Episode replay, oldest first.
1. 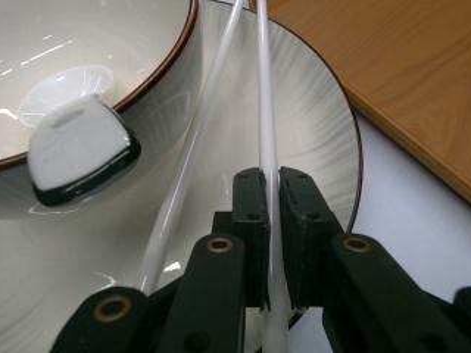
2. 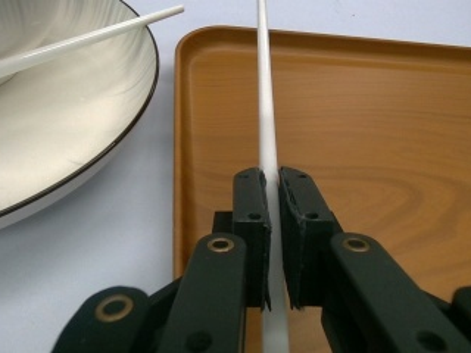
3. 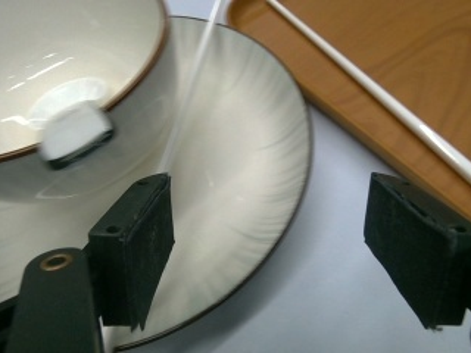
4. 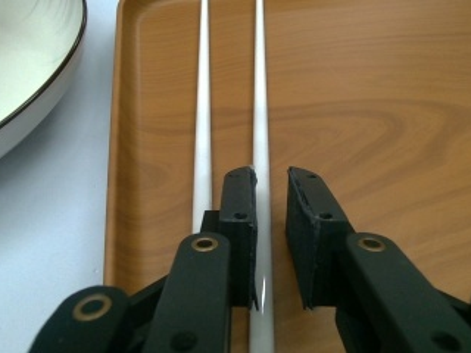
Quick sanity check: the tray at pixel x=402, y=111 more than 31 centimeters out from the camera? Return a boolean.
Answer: False
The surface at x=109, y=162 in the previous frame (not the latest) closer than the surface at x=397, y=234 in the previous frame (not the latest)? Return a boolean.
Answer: False
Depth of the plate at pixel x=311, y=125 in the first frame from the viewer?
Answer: The depth is 14.1 centimeters.
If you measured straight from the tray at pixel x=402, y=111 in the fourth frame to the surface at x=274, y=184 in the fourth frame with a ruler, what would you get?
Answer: Straight line: 8.1 centimeters.
